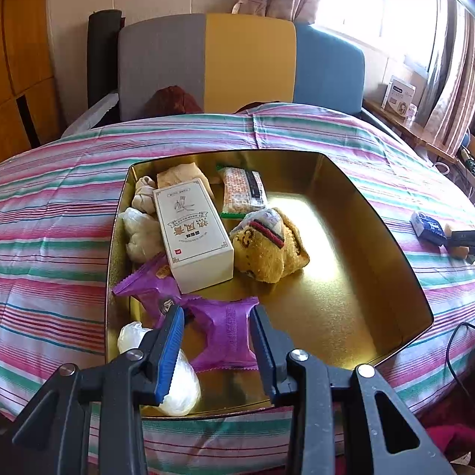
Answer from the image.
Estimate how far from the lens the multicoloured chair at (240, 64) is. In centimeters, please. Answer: 70.1 centimeters
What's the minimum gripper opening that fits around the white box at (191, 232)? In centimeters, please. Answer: 5.1 centimeters
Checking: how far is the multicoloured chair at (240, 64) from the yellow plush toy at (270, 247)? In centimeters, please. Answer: 91.0 centimeters
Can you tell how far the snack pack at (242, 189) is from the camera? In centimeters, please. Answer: 24.7 centimeters
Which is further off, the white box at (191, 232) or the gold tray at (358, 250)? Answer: the gold tray
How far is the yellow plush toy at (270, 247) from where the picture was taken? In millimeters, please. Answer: 186 millimeters
